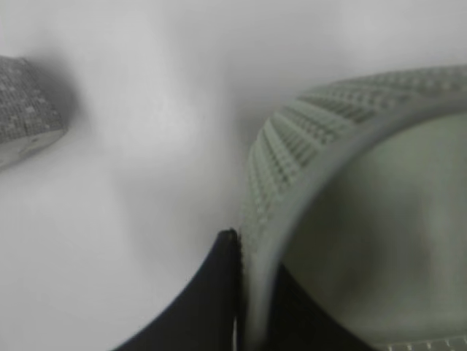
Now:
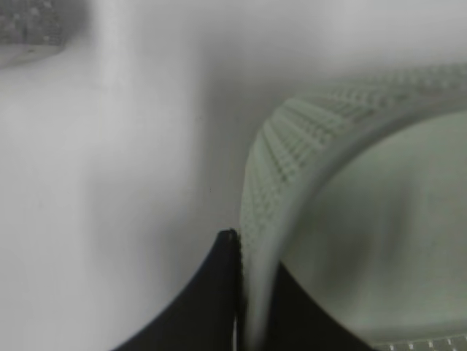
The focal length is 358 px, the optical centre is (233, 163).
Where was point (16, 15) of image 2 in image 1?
[14, 117]
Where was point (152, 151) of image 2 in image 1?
[163, 189]
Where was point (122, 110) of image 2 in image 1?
[128, 163]
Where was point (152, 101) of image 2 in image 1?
[149, 147]
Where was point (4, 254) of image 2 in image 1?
[71, 315]
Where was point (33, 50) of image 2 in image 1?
[39, 139]
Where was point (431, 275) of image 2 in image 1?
[464, 226]
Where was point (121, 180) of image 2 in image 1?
[146, 223]
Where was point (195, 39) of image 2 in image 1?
[167, 85]
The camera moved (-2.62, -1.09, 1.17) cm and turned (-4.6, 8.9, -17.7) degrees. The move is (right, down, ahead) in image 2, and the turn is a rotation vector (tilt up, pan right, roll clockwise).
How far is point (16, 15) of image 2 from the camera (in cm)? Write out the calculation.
In image 1: (14, 117)
Lens distortion: small
With the camera's turn undone = (14, 117) rotated by (4.6, -8.9, 17.7) degrees = (-43, -3)
Parallax in x = -43 - 16 = -59 px
Pixels from centre = -43 - 233 = -276 px
Depth = (focal length * move right - pixels from centre * move ahead) / parallax = (358 * (-2.62) - (-276) * 1.17) / (-59) = (-937.96 - (-322.92)) / (-59) = -615.04 / (-59) = 10.4 cm
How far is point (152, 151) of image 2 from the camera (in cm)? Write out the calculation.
In image 1: (163, 189)
Lens distortion: small
With the camera's turn undone = (163, 189) rotated by (4.6, -8.9, 17.7) degrees = (103, 129)
Parallax in x = 103 - 152 = -49 px
Pixels from centre = 103 - 233 = -130 px
Depth = (focal length * move right - pixels from centre * move ahead) / parallax = (358 * (-2.62) - (-130) * 1.17) / (-49) = (-937.96 - (-152.1)) / (-49) = -785.86 / (-49) = 16.0 cm
